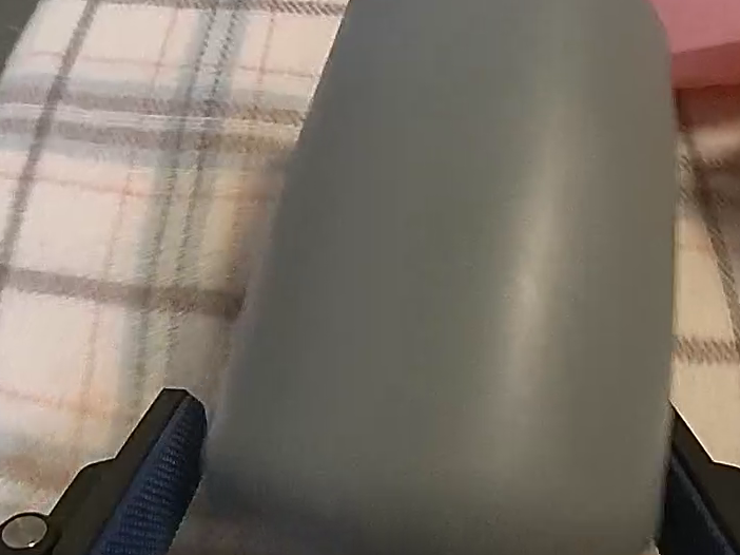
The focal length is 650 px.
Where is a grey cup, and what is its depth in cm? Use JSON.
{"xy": [467, 236], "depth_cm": 8.2}
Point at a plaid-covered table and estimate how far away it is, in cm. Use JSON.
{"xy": [118, 99], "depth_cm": 16.8}
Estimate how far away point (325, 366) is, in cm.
7.9
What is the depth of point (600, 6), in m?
0.102
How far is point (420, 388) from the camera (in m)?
0.075
